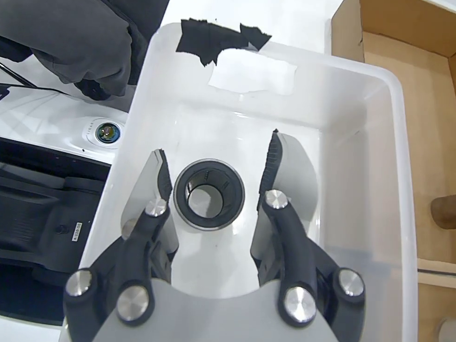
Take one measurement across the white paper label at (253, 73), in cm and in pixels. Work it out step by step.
Actual span ≈ 7.1 cm
Edges: (216, 65), (293, 83)
Span in pixels = √((293 - 216)² + (83 - 65)²) = 79 px
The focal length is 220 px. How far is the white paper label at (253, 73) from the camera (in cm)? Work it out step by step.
Depth = focal length · actual span / span in pixels = 220 · 7.1 / 79 = 19.8 cm
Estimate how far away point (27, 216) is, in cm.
46.6
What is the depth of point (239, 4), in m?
0.315
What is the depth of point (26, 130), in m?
0.442
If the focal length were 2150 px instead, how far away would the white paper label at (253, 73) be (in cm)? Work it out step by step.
Depth = focal length · actual span / span in pixels = 2150 · 7.1 / 79 = 193.2 cm
